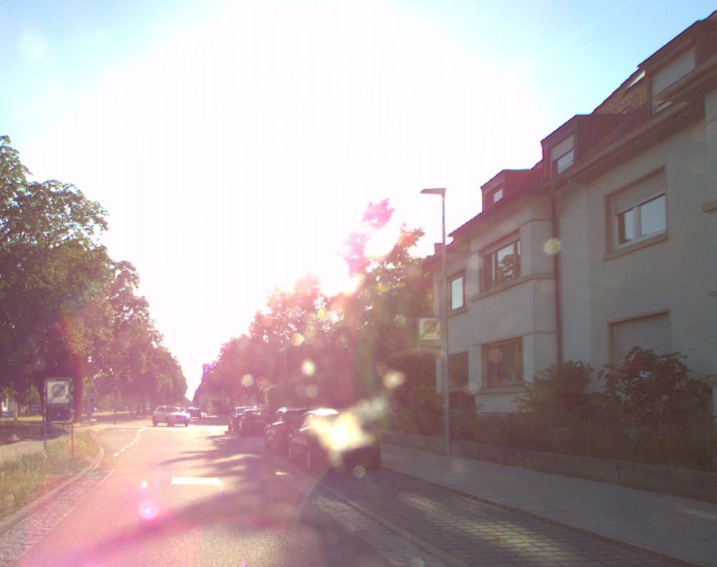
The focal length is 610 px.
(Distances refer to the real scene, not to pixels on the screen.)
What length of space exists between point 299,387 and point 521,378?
1981 centimetres

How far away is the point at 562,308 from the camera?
18.6m

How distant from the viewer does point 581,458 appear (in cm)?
1222

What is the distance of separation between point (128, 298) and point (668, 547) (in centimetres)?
3705

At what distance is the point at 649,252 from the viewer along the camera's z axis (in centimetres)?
1579

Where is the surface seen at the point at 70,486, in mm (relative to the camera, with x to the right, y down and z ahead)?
(-5315, 3640, 10095)

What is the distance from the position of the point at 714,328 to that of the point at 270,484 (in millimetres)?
8375

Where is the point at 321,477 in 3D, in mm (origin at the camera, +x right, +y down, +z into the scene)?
(-823, 4184, 13338)

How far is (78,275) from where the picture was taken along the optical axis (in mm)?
21782

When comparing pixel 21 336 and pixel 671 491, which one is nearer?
pixel 671 491

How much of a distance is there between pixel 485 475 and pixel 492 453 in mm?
2716

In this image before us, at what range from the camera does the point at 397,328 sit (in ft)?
100

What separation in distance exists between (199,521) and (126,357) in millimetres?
38728

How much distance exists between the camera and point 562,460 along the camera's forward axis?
12704 millimetres

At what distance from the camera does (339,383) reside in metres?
31.2

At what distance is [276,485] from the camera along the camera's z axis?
11.7 metres

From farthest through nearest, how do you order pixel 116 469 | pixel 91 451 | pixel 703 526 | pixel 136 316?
pixel 136 316
pixel 91 451
pixel 116 469
pixel 703 526

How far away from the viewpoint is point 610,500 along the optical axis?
957 cm

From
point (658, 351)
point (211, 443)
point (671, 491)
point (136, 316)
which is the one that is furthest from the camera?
point (136, 316)

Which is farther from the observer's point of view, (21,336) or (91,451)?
(21,336)

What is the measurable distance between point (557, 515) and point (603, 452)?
4.31 m

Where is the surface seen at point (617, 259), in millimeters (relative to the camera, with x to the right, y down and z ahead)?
(5625, -362, 16762)

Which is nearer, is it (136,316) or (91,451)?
(91,451)
